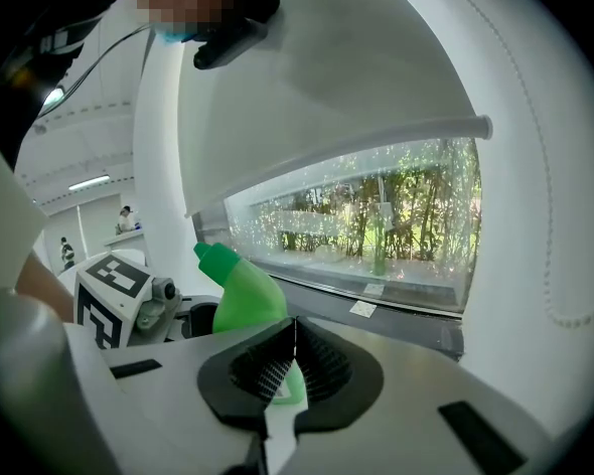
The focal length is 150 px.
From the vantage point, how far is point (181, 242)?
55.5 centimetres

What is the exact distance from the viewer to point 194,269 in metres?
0.599

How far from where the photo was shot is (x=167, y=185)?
492 mm

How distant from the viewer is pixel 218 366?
0.153 feet

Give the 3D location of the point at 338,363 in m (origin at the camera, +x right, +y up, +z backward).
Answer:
(0.021, -0.062, -0.061)

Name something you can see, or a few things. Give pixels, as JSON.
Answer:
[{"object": "bottle", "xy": [244, 298]}]

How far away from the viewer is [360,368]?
0.160ft

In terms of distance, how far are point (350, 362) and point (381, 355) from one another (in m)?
0.016

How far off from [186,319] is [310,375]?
14.2 cm

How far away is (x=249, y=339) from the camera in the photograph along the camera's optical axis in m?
0.070

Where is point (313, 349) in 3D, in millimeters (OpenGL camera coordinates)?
(11, -68, -80)

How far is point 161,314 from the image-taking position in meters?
0.104

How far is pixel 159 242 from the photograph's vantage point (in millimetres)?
494
